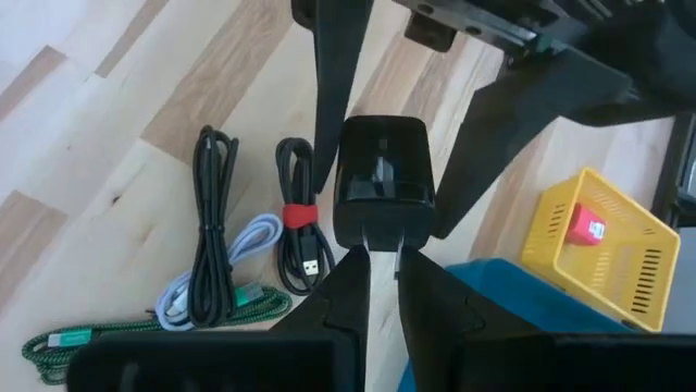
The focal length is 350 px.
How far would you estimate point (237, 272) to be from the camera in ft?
0.938

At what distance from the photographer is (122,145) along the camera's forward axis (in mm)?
270

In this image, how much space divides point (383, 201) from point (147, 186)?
23.4 centimetres

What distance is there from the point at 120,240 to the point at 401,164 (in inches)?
9.56

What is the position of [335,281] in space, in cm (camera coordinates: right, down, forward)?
(-0.3, 1.8, 8.0)

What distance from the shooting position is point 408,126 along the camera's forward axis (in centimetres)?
12.0

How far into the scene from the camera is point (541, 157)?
0.406m

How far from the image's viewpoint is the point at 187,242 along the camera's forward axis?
0.277m

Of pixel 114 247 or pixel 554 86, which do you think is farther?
pixel 114 247

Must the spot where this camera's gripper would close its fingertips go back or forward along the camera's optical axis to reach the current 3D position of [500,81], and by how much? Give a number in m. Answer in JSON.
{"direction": "forward", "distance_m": 0.035}

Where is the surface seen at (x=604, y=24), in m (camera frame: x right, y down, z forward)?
(0.091, -0.062, 0.125)

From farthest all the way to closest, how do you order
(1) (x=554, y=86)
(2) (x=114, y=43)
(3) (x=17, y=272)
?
(2) (x=114, y=43) → (3) (x=17, y=272) → (1) (x=554, y=86)

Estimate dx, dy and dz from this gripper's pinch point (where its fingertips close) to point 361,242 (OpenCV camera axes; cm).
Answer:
(-0.6, -0.4, 1.1)

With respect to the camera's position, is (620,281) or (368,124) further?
(620,281)

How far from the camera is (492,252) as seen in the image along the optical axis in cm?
36.9

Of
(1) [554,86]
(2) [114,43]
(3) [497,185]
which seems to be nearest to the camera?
(1) [554,86]

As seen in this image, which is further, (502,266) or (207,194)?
(502,266)

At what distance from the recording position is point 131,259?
0.863 ft

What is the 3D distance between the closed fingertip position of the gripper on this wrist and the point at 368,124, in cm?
4.7

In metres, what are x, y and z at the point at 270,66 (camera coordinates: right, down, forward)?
(-0.071, -0.118, 0.315)

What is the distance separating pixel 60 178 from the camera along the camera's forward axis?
0.254 m

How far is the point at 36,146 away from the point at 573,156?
0.524 meters

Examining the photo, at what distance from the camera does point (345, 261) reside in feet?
0.302

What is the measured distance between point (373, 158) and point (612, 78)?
83 mm

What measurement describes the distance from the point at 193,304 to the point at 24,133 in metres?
0.172

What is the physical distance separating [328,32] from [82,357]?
0.110 m

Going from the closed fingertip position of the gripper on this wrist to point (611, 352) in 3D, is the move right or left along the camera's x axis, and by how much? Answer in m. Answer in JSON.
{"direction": "right", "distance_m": 0.016}
